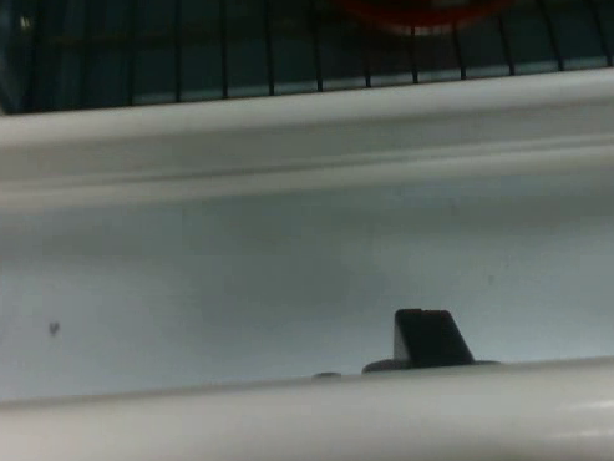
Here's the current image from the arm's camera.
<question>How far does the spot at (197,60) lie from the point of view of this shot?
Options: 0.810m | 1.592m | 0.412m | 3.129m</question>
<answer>0.412m</answer>
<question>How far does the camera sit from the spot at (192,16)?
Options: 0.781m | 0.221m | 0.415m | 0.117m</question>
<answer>0.415m</answer>
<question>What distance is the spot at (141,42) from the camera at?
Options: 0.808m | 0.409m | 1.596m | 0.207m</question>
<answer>0.409m</answer>
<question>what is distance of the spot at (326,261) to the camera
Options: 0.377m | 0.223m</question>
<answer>0.377m</answer>
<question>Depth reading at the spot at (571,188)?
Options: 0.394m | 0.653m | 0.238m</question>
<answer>0.394m</answer>
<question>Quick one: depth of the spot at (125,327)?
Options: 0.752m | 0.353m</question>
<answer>0.353m</answer>
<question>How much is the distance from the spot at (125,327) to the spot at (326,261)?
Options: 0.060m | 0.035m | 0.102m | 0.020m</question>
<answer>0.102m</answer>
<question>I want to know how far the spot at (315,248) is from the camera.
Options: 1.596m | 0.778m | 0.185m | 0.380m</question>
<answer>0.380m</answer>
